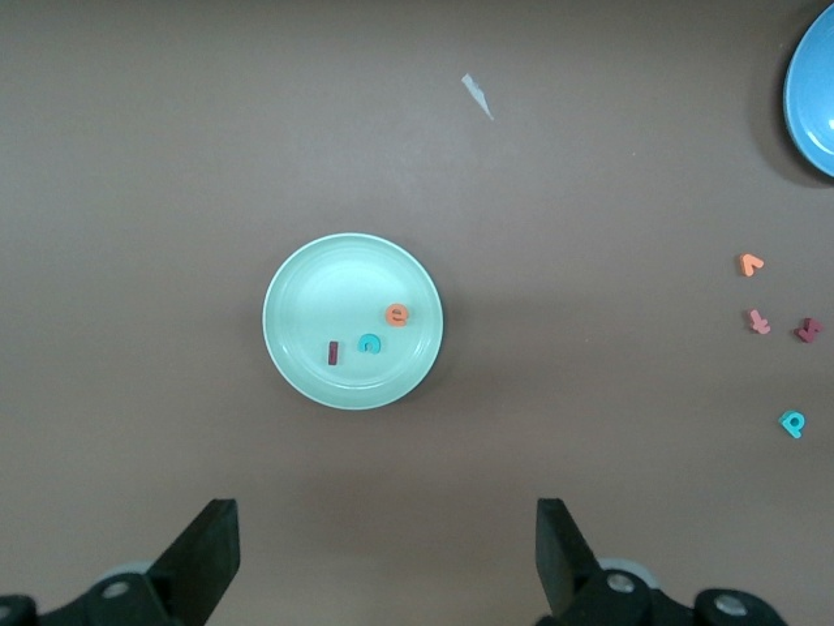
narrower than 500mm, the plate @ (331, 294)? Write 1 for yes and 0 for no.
1
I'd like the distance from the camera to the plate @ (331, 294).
The estimated depth of the plate @ (331, 294) from the camera is 571mm.
